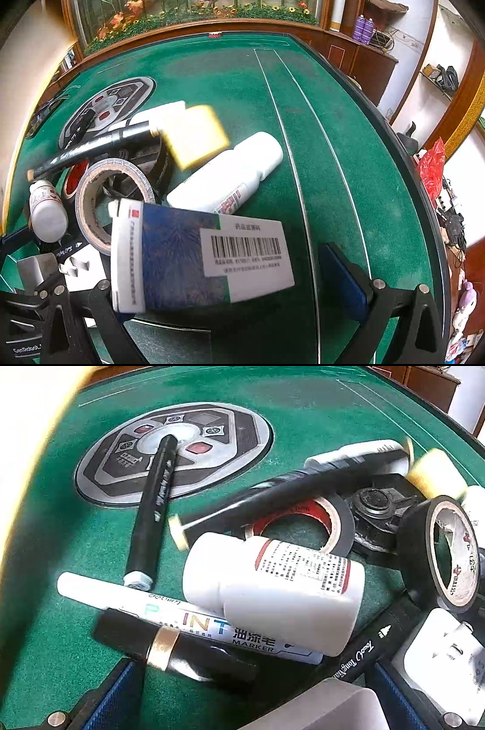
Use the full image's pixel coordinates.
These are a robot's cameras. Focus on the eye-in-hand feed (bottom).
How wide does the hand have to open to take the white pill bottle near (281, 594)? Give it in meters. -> 0.033
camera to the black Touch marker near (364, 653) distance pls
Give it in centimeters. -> 10.1
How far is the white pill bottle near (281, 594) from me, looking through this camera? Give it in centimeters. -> 8.4
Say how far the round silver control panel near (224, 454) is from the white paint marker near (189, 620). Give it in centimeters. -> 15.2
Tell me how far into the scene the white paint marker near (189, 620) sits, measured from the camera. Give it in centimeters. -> 10.6
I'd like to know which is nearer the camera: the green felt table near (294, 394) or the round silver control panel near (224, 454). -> round silver control panel
